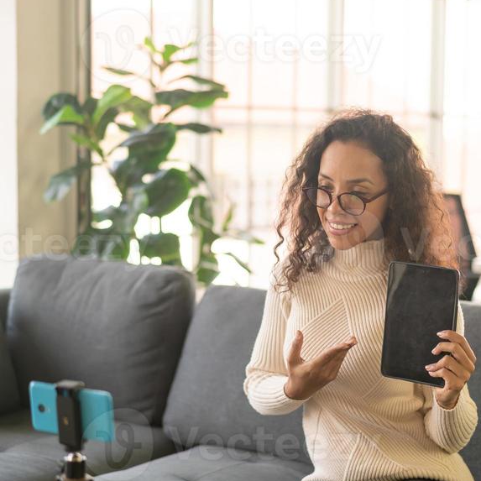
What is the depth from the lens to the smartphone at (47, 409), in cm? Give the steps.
Opposite edges: (30, 413), (113, 413)
Actual size across the view ≈ 10.2 cm
Size in pixels = 113 - 30 = 83 px
Focal length ≈ 1020 px
Depth = focal length · actual size / size in pixels = 1020 · 10.2 / 83 = 125.3 cm
